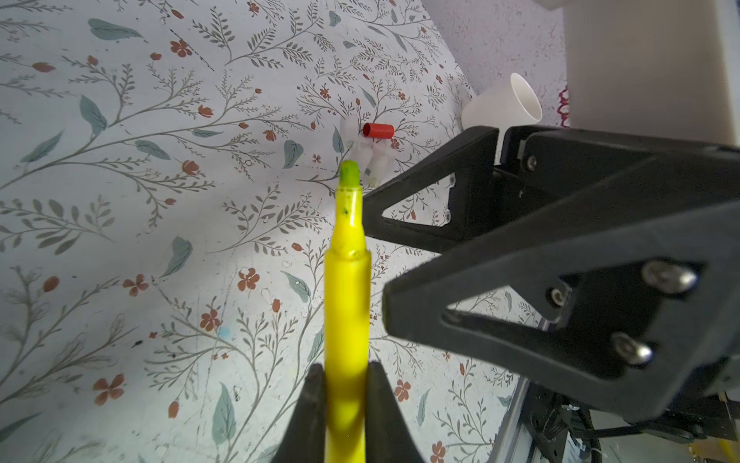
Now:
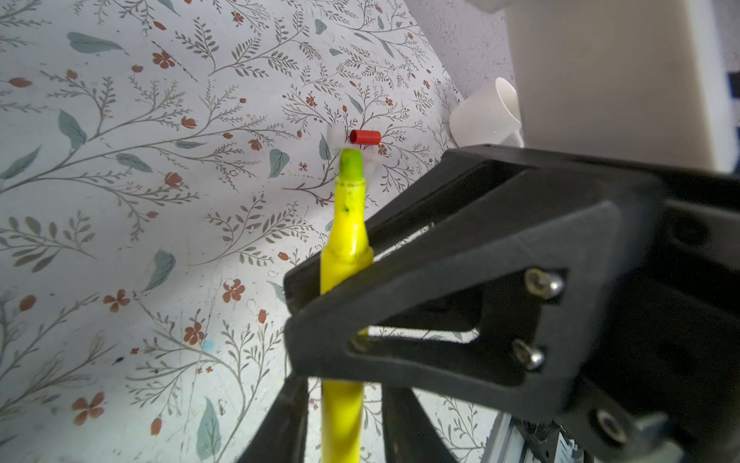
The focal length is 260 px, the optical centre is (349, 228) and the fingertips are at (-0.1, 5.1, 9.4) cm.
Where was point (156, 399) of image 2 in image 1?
[173, 383]
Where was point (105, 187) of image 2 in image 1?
[125, 173]
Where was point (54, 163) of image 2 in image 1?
[76, 148]
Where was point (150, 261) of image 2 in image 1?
[168, 247]
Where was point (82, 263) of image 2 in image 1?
[102, 247]
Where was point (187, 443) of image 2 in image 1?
[203, 427]
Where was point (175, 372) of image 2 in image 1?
[192, 357]
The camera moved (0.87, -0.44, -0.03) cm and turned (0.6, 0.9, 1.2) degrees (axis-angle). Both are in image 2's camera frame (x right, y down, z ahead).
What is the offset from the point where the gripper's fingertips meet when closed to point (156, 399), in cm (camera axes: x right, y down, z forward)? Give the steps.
In image 1: (173, 383)
Lens distortion: small
Without the rotation = (173, 383) rotated by (-0.6, -0.9, -1.2) degrees = (169, 392)
Shift in x = 169 - 156 = 13 px
Pixels from centre = 169 - 349 = -180 px
Depth = (focal length * move right - pixels from centre * move ahead) / shift = (260 * 0.87 - (-180) * (-0.03)) / 13 = (226.2 - 5.4) / 13 = 220.8 / 13 = 17.0 cm
Right of the camera ~ -12.6 cm
Down from the camera ~ 10.5 cm
From the fingertips = (right, down, depth) - fingertips = (-12.6, 10.5, 17.0) - (-0.1, 5.1, 9.4) = (-12.5, 5.4, 7.6) cm
Would closing now pinch that exact spot? no
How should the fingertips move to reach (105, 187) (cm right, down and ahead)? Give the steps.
In image 1: (125, 173)
Lens distortion: small
Without the rotation = (125, 173) rotated by (-0.6, -0.9, -1.2) degrees = (117, 180)
Shift in x = 117 - 105 = 12 px
Pixels from centre = 117 - 349 = -232 px
Depth = (focal length * move right - pixels from centre * move ahead) / shift = (260 * 0.87 - (-232) * (-0.03)) / 12 = (226.2 - 6.96) / 12 = 219.24 / 12 = 18.3 cm
Right of the camera ~ -17.1 cm
Down from the camera ~ -2.7 cm
From the fingertips = (right, down, depth) - fingertips = (-17.1, -2.7, 18.3) - (-0.1, 5.1, 9.4) = (-17.0, -7.8, 8.9) cm
Would closing now pinch that exact spot? no
